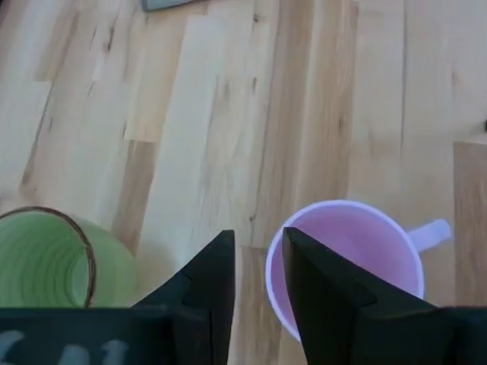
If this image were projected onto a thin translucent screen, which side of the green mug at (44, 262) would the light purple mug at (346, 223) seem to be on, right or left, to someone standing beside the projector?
right

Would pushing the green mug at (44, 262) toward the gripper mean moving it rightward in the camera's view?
yes

